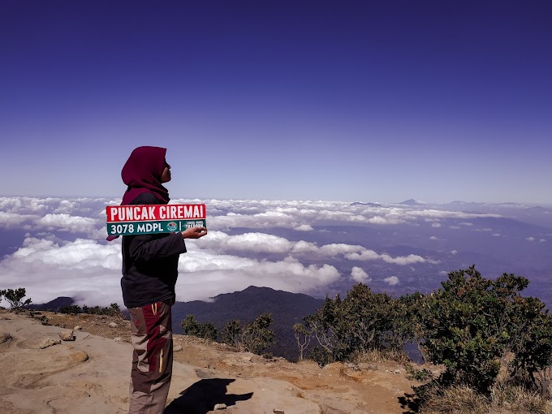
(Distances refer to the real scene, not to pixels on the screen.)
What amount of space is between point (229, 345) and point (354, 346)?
6964 millimetres

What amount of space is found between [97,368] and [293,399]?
3539 mm

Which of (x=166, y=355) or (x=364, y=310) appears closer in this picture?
(x=166, y=355)

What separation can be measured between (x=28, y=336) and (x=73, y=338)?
1.01m

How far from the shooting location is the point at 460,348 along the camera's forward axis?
197 inches

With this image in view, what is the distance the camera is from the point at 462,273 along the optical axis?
29.9ft

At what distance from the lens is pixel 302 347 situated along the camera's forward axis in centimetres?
1850

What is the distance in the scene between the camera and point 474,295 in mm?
5832

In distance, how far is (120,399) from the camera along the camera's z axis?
4.47 meters

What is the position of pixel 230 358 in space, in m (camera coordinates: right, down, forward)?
(-1.34, 4.41, 9.08)

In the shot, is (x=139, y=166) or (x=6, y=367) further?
(x=6, y=367)

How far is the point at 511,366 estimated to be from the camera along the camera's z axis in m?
5.52

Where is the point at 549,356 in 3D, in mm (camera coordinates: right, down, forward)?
(4405, 2415, 5023)

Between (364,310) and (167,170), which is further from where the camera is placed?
(364,310)

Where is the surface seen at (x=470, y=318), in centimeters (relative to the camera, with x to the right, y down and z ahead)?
(335, 193, 538)

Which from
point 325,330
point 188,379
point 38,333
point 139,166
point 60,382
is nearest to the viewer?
point 139,166

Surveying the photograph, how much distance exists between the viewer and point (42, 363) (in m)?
5.40

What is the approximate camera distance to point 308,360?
11797 mm

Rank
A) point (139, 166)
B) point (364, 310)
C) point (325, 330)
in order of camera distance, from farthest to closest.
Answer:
point (325, 330) > point (364, 310) > point (139, 166)

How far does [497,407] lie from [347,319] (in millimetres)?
12063

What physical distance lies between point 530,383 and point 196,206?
623 centimetres

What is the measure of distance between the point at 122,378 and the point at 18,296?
1472 cm

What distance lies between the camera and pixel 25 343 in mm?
6586
